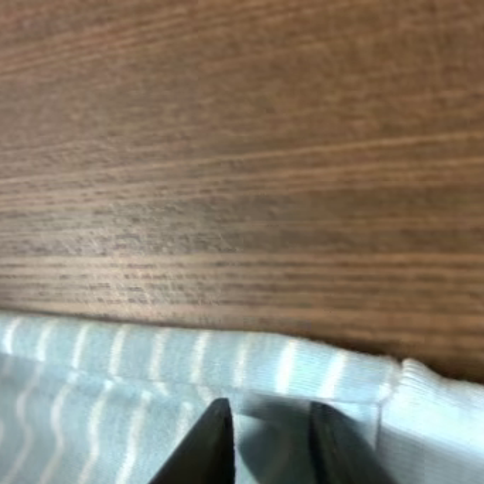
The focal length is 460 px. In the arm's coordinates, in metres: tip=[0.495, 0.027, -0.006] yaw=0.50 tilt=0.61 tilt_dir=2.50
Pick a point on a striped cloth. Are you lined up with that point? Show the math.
Striped cloth: at (10, 409)
Where the gripper would land if lowered straight down: (291, 414)
Offset right in the picture ≈ -0.083 m
Offset up in the picture ≈ -0.006 m
Picture right, in the arm's axes = (cos(yaw), sin(yaw)) = (cos(0.50), sin(0.50)) = (0.878, 0.479)
Picture up, in the arm's axes = (-sin(yaw), cos(yaw)) = (-0.479, 0.878)
Move = offset right × picture right + offset up × picture up = -0.083 × (0.878, 0.479) + (-0.006) × (-0.479, 0.878) = (-0.070, -0.045) m
Goal = tip + move = (0.495, 0.027) + (-0.070, -0.045) = (0.425, -0.018) m
Distance to move = √((-0.070)² + (-0.045)²) = 0.083 m
Lined up (within 0.02 m)? 0.083 ≥ 0.02, so no
